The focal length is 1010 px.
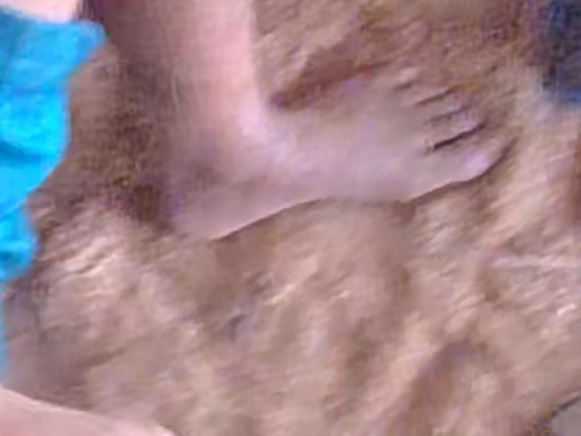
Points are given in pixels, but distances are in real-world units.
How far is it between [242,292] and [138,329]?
0.077 meters

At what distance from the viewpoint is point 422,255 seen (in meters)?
0.712

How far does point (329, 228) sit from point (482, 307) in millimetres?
120

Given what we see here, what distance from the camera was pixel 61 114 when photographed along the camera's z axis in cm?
47.9

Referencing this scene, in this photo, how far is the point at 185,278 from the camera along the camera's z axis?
2.341 feet

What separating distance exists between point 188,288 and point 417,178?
179mm

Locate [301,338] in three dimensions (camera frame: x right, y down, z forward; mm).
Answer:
(7, 84, 701)

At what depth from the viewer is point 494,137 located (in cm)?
70.4

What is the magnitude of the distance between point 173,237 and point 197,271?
0.030 metres

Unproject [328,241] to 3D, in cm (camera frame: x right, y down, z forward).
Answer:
(2.7, 1.7, 71.1)

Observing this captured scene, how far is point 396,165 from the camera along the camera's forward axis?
707mm

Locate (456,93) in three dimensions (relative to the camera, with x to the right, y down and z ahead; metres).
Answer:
(0.117, -0.087, 0.709)

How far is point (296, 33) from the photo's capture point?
0.734 metres

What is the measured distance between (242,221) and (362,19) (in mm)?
170

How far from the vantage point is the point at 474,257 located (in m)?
0.709

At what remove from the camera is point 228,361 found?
0.700 meters

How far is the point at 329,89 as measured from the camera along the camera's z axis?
0.725 meters

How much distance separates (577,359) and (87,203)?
0.356 metres
